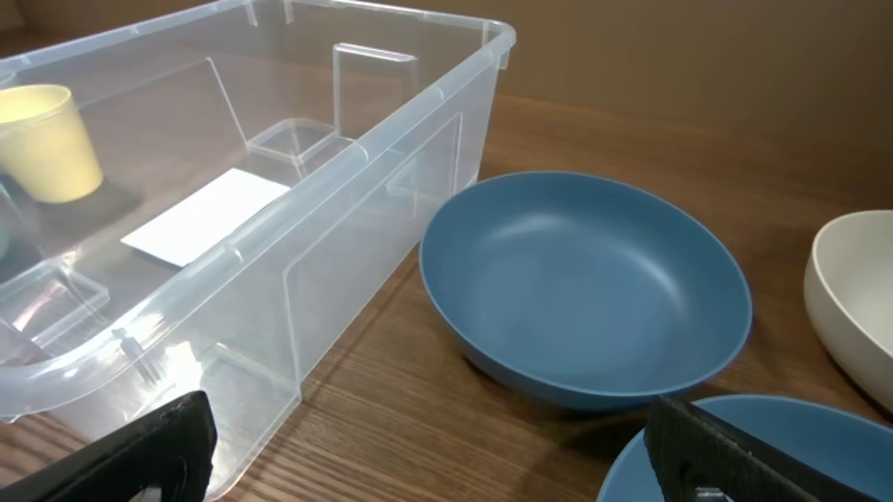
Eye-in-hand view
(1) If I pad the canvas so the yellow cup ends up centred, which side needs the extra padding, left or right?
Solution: Left.
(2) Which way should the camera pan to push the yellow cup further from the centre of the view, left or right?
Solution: Right.
